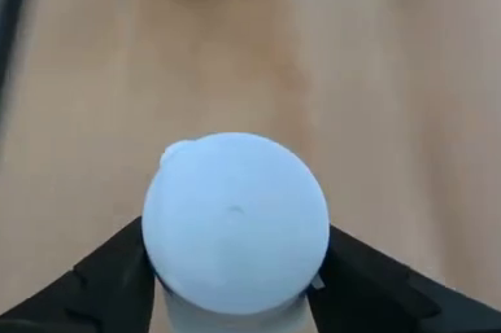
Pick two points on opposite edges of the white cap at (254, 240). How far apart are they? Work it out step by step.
Real size ≈ 3.7 cm
Edges: (144, 240), (327, 240)
Size in pixels = 327 − 144 = 183 px
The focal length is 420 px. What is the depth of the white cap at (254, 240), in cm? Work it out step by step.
Depth = focal length × real size / size in pixels = 420 × 3.7 / 183 = 8.5 cm
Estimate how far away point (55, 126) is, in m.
0.212
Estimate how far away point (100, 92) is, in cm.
21.5
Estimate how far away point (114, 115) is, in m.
0.208
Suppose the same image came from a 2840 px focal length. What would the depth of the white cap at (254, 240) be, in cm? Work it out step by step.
Depth = focal length × real size / size in pixels = 2840 × 3.7 / 183 = 57.4 cm
